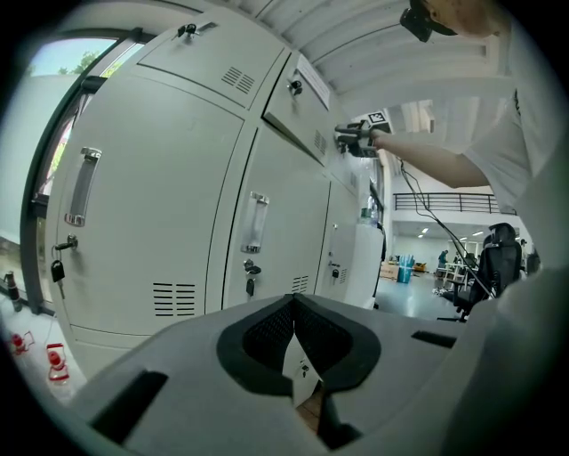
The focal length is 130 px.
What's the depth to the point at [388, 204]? Estimated at 4485 mm.
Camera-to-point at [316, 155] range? About 373 mm.
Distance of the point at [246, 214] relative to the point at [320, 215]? About 242 mm apart.
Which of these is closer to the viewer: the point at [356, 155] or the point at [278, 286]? The point at [278, 286] is the nearer one.
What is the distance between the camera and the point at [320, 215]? The camera is 402 mm from the point at [320, 215].
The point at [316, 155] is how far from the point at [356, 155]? It's about 208 mm.
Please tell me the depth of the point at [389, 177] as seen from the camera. The depth is 4605 mm.
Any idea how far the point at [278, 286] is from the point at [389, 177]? Roughly 6460 mm in a straight line.
